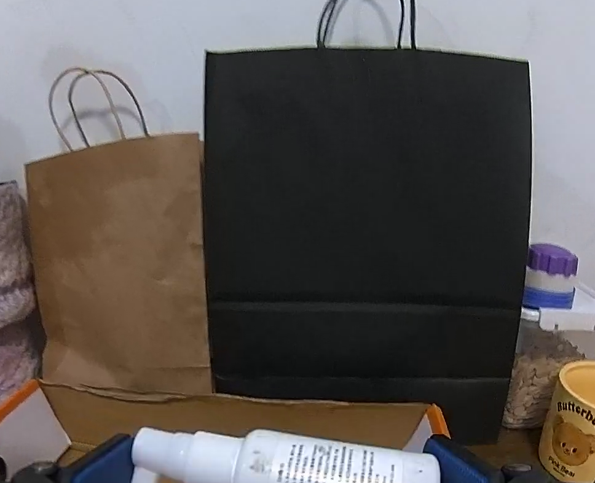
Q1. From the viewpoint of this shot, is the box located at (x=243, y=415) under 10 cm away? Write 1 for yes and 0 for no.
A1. 0

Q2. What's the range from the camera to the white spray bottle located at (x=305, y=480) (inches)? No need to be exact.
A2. 4 in

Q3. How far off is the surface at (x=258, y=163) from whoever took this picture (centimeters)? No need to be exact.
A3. 34 cm

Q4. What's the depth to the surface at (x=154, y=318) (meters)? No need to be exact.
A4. 0.40 m

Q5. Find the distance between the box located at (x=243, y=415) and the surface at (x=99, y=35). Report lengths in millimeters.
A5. 415 mm

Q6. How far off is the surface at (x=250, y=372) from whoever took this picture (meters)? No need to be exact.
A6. 0.36 m

